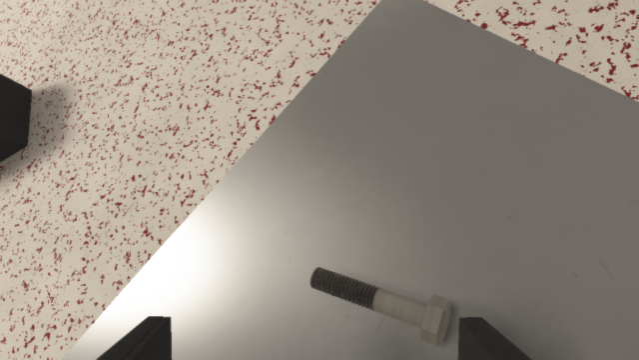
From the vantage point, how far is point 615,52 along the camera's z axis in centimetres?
20.8

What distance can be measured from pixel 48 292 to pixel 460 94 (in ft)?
1.068

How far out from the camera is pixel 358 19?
0.282 m

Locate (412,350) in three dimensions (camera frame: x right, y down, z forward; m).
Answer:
(0.045, 0.082, 0.200)

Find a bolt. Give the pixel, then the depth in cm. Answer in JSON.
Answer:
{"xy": [388, 303], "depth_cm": 19.7}

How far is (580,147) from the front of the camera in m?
0.200

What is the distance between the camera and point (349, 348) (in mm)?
212

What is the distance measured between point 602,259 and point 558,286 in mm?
22

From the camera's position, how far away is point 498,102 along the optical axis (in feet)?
0.733

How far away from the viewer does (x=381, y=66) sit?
10.30 inches

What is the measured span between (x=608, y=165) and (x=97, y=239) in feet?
1.079

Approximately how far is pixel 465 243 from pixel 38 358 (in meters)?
0.304

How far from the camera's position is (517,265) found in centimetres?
19.4

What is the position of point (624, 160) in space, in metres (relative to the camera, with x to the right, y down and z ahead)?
(0.139, -0.009, 0.190)

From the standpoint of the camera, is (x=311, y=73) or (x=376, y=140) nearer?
(x=376, y=140)

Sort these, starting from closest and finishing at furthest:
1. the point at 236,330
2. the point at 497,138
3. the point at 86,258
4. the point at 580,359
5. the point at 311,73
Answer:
the point at 580,359 → the point at 497,138 → the point at 236,330 → the point at 311,73 → the point at 86,258

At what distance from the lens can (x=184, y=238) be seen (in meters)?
0.280

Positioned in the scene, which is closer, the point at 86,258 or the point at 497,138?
the point at 497,138
